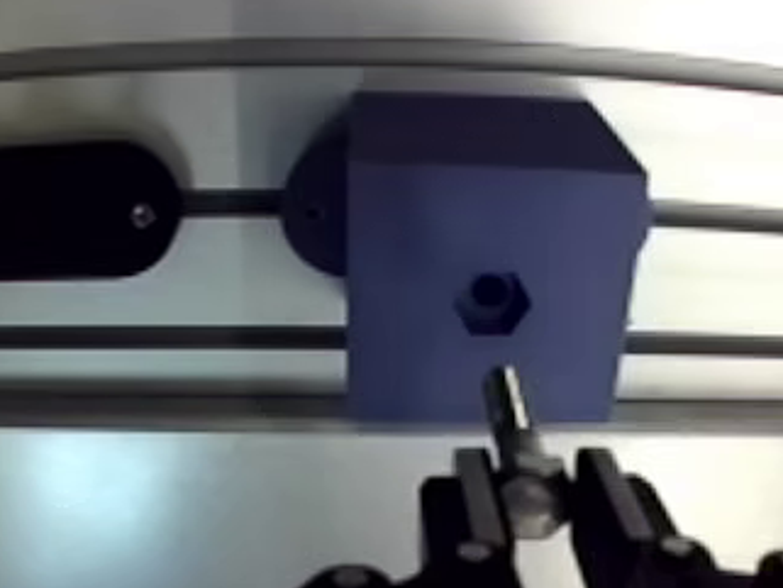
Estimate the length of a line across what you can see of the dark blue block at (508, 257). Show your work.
Actual size ≈ 7.3 cm
Endpoints: (350, 257), (635, 257)
Size in the image = 635 − 350 = 285 px
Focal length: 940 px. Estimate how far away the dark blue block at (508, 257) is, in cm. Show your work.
Depth = focal length × actual size / size in the image = 940 × 7.3 / 285 = 24.1 cm
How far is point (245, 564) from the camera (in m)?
0.369
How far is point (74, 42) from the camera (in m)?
0.266
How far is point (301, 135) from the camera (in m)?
0.286
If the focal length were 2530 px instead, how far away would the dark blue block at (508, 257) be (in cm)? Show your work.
Depth = focal length × actual size / size in the image = 2530 × 7.3 / 285 = 64.8 cm
